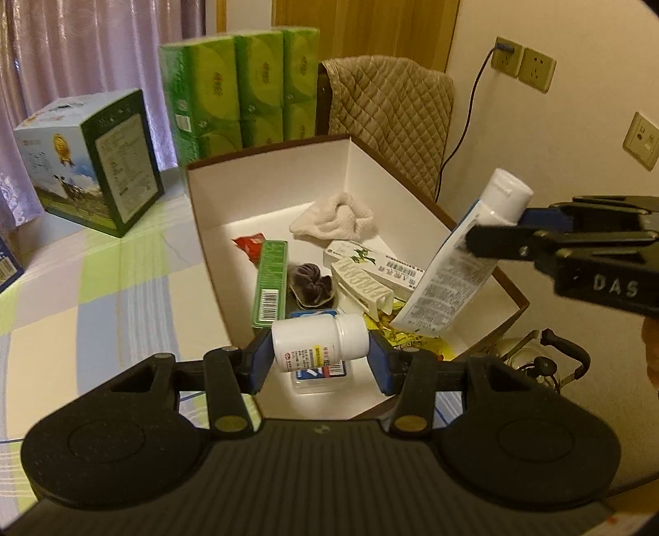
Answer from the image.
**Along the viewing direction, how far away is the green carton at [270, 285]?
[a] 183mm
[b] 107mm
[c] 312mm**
c

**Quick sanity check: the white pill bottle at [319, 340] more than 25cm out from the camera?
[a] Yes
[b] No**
b

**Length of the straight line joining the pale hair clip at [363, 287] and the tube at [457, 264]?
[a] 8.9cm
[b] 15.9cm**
b

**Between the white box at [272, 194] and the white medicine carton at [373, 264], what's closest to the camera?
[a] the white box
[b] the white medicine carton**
b

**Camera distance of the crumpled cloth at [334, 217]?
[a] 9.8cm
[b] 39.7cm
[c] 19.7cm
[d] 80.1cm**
b

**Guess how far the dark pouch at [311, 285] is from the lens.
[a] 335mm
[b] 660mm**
a

